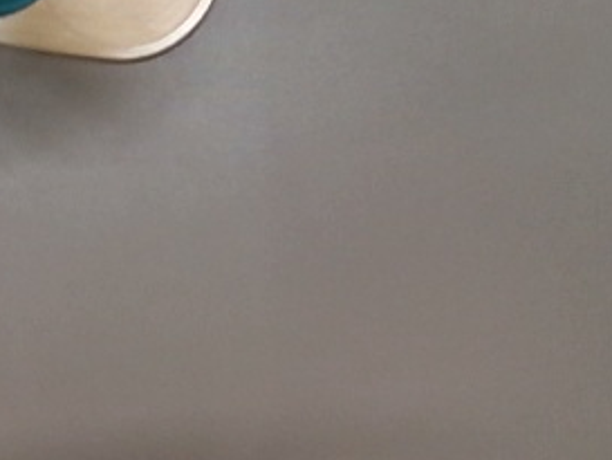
(1) how far between the spot at (294, 14) and the spot at (128, 162)
[1] 3.6 cm [2] 7.4 cm [3] 15.3 cm [4] 31.3 cm
Solution: [3]
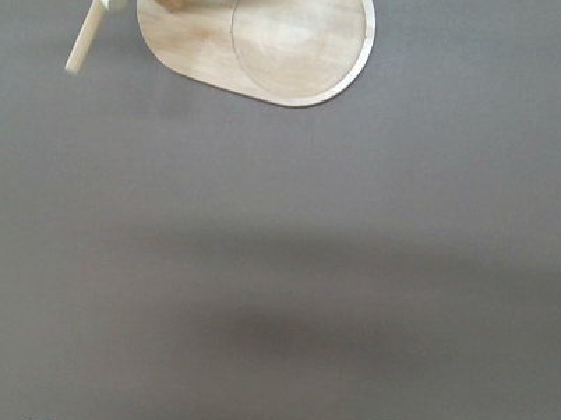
(2) how far between the spot at (385, 244) and the spot at (134, 43)
[1] 30.3 cm [2] 50.2 cm
Solution: [1]
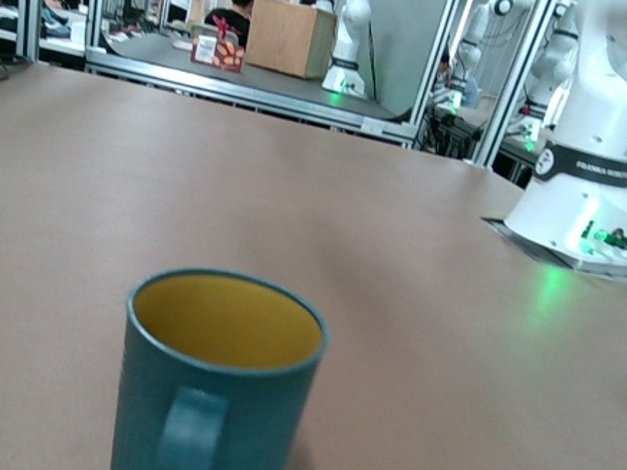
(3) how far between the spot at (591, 414) and the spot at (91, 289)
[1] 38.0 cm [2] 16.7 cm [3] 25.2 cm [4] 11.0 cm
Solution: [1]
